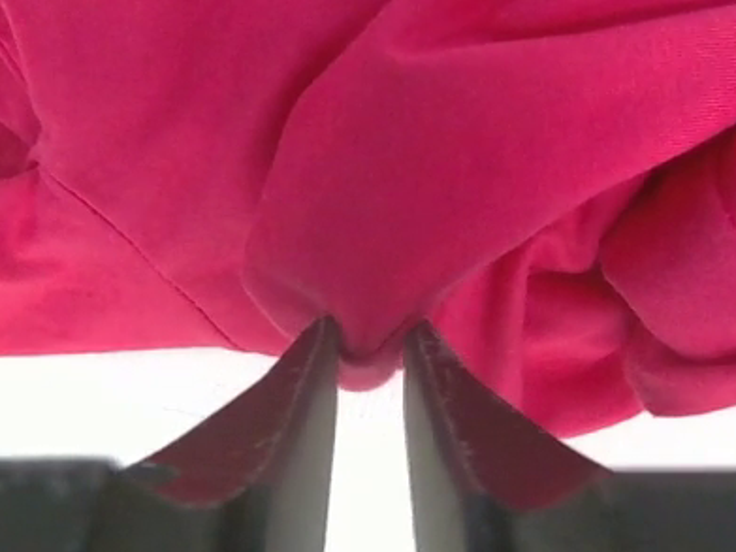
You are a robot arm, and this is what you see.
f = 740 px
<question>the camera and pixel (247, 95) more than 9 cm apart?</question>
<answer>Yes.</answer>
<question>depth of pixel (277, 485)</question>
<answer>8.2 cm.</answer>
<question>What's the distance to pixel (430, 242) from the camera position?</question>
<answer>13.2 cm.</answer>
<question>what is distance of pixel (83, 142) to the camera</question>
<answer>16.1 cm.</answer>
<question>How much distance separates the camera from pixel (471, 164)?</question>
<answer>12.7 cm.</answer>
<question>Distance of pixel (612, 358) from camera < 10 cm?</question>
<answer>No.</answer>
